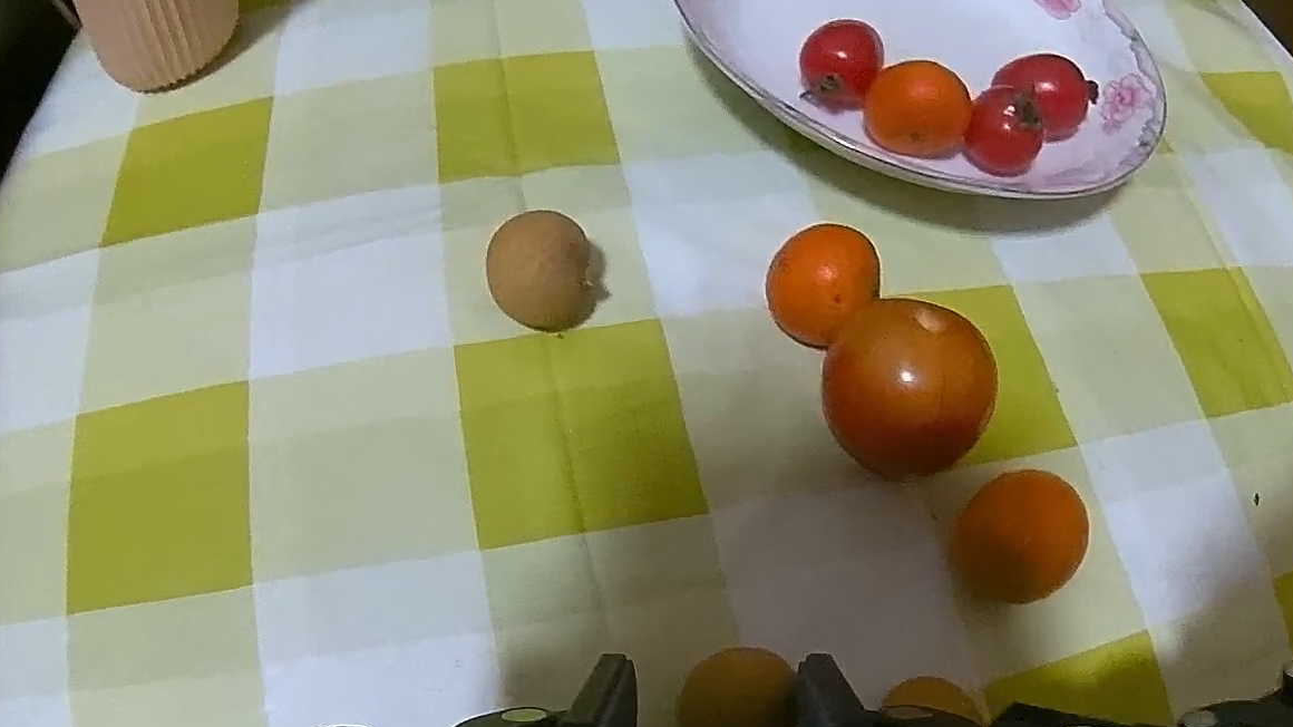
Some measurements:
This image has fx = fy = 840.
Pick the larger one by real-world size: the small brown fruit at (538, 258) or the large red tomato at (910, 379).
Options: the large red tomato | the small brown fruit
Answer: the large red tomato
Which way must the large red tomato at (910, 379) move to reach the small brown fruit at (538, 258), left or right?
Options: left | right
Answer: left
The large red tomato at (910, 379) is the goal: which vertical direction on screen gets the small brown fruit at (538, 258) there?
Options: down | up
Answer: down
